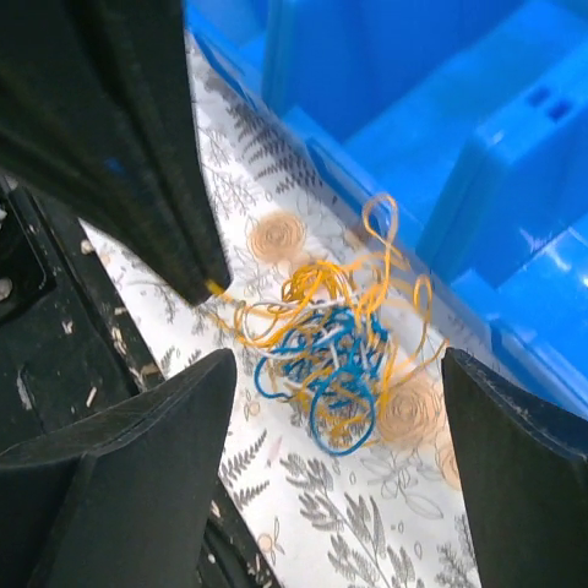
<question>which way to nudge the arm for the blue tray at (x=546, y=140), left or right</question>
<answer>Right</answer>
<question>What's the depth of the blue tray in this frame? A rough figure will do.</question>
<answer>~18 cm</answer>
